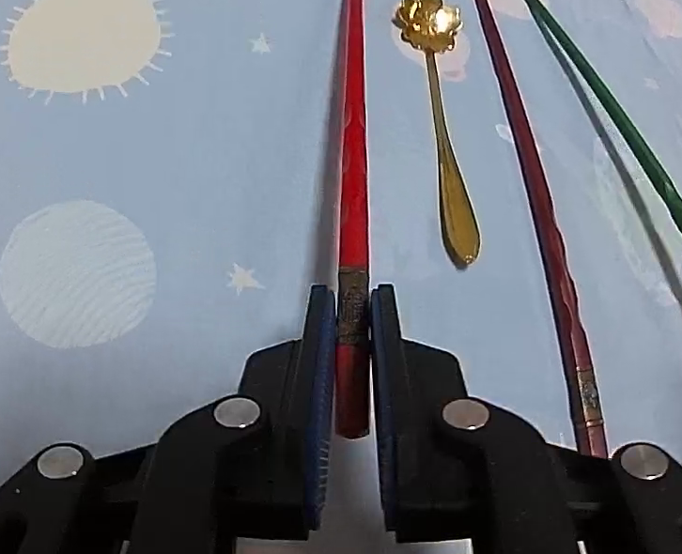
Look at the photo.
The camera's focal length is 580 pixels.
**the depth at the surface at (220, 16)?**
20.2 cm.

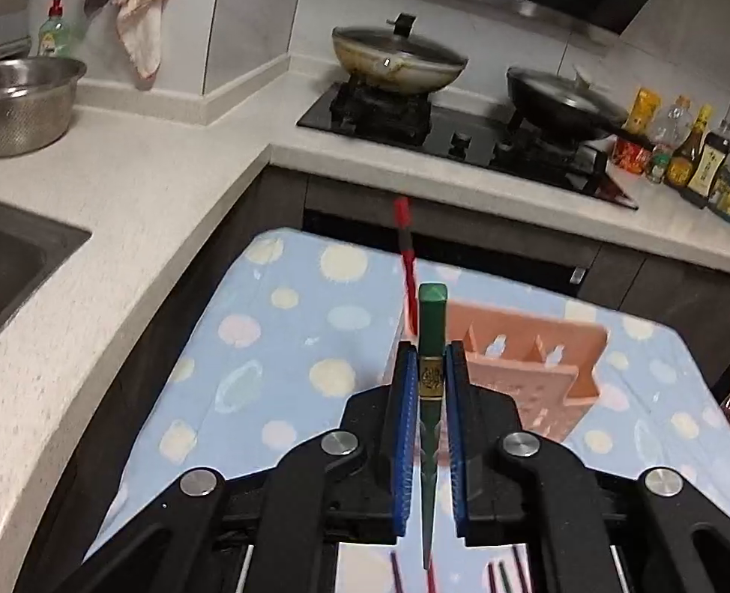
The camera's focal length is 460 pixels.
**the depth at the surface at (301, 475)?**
7.1 cm.

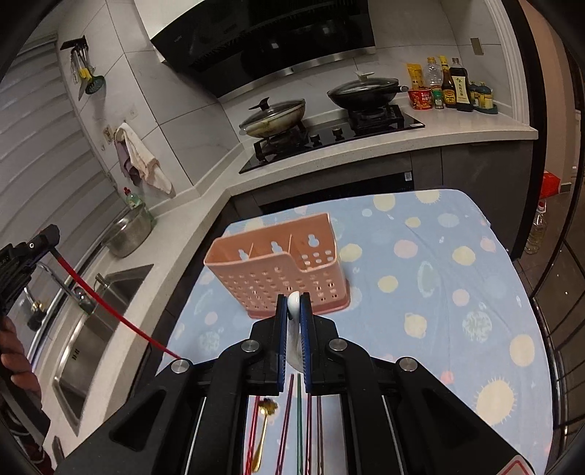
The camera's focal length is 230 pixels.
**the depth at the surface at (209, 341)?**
37.7 cm.

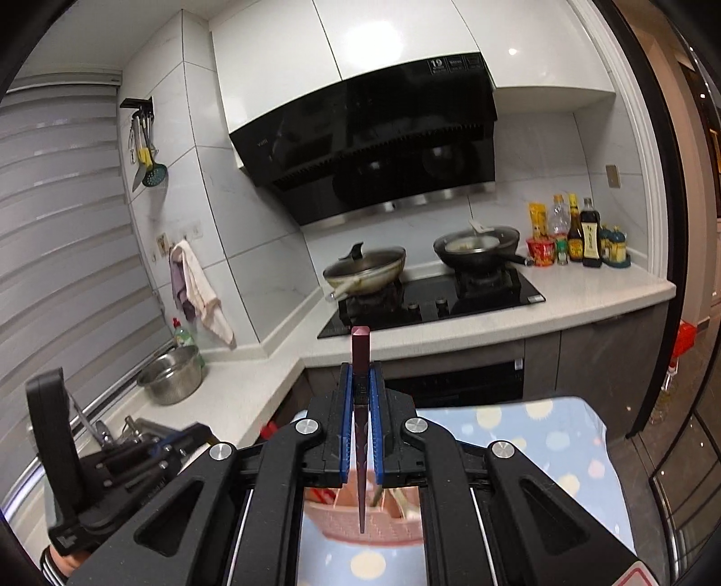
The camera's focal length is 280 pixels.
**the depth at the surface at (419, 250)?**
123.4 cm.

